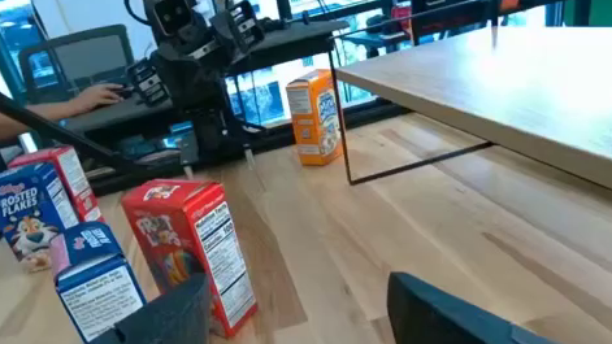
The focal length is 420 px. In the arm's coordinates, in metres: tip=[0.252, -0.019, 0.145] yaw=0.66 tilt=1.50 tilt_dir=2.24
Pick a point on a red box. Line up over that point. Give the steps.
Red box: at (176, 209)
Spot straight below the gripper: below the picture
Gap right in the picture ≈ -0.080 m
Gap up in the picture ≈ 0.174 m
Picture right, in the arm's axes = (cos(yaw), sin(yaw)) = (cos(0.66), sin(0.66)) = (0.790, 0.613)
Picture up, in the arm's axes = (-sin(yaw), cos(yaw)) = (-0.613, 0.790)
Move = gap right · picture right + gap up · picture up = -0.080 · (0.790, 0.613) + 0.174 · (-0.613, 0.790) = (-0.170, 0.088) m
Goal = tip + move = (0.252, -0.019) + (-0.170, 0.088) = (0.082, 0.069) m
Length of the move = √((-0.170)² + 0.088²) = 0.191 m
Already lined up (within 0.02 m)? 0.191 ≥ 0.02, so no
